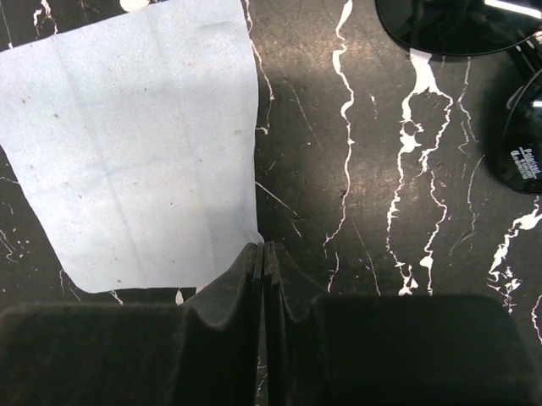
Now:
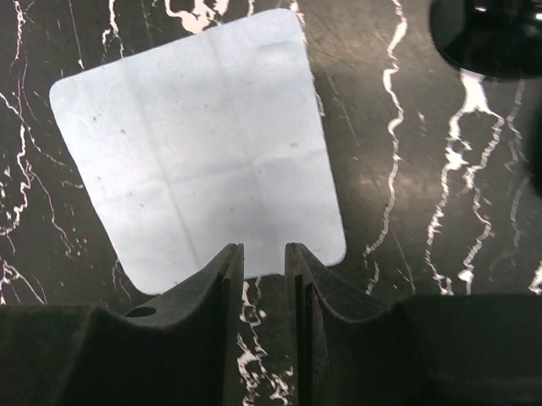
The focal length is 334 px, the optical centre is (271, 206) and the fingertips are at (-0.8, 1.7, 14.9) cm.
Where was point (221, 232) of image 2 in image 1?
[162, 227]
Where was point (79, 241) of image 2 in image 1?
[20, 242]
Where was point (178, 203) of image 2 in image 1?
[118, 194]
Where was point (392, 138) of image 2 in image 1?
[345, 121]
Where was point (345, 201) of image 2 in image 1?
[301, 189]
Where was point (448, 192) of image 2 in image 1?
[403, 176]
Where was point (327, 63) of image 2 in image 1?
[274, 44]
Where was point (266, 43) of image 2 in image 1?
[207, 23]
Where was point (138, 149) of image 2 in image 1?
[73, 135]
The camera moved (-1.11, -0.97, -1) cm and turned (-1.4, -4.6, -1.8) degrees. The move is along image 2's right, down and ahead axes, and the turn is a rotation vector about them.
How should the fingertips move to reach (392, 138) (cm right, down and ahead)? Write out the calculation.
In image 1: (345, 121)
Lens distortion: small
Without the rotation = (345, 121) rotated by (1.4, 4.6, 1.8) degrees = (377, 113)
Disparity in y = 113 - 138 = -25 px
Pixels from centre = 113 - 206 = -93 px
Depth = (focal length * move down - pixels from centre * move ahead) / disparity = (334 * (-0.97) - (-93) * (-1)) / (-25) = (-323.98 - 93) / (-25) = -416.98 / (-25) = 16.7 cm
Right of the camera = (x - centre x) * depth / focal length = (392 - 271) * 16.7 / 334 = 6.0 cm
Down from the camera = (y - centre y) * depth / focal length = (138 - 206) * 16.7 / 334 = -3.4 cm
Offset = (right, down, depth) - fingertips = (6.0, -3.4, 16.7) - (-0.8, 1.7, 14.9) = (6.8, -5.1, 1.8) cm
Would the fingertips close on that exact spot? no
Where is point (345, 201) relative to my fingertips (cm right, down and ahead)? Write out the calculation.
In image 1: (301, 189)
Lens distortion: small
Without the rotation = (301, 189) rotated by (1.4, 4.6, 1.8) degrees = (329, 182)
Disparity in y = 182 - 201 = -19 px
Pixels from centre = 182 - 206 = -24 px
Depth = (focal length * move down - pixels from centre * move ahead) / disparity = (334 * (-0.97) - (-24) * (-1)) / (-19) = (-323.98 - 24) / (-19) = -347.98 / (-19) = 18.3 cm
Right of the camera = (x - centre x) * depth / focal length = (345 - 271) * 18.3 / 334 = 4.1 cm
Down from the camera = (y - centre y) * depth / focal length = (201 - 206) * 18.3 / 334 = -0.3 cm
Offset = (right, down, depth) - fingertips = (4.1, -0.3, 18.3) - (-0.8, 1.7, 14.9) = (4.9, -2.0, 3.4) cm
Would the fingertips close on that exact spot? no
